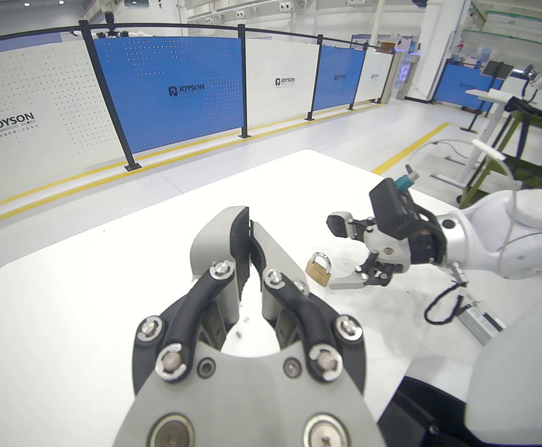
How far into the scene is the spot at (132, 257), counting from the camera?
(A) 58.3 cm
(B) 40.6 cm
B
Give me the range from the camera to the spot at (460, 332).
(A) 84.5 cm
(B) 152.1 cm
A
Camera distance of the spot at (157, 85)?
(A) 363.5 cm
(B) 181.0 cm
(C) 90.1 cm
B
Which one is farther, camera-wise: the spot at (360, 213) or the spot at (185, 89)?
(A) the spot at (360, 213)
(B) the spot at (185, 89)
B
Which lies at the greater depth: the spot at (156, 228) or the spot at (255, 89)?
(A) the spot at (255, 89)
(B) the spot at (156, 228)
A
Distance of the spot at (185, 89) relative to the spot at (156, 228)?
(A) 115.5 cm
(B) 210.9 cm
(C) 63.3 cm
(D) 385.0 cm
B
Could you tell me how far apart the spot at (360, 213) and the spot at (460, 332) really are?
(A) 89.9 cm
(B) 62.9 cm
A
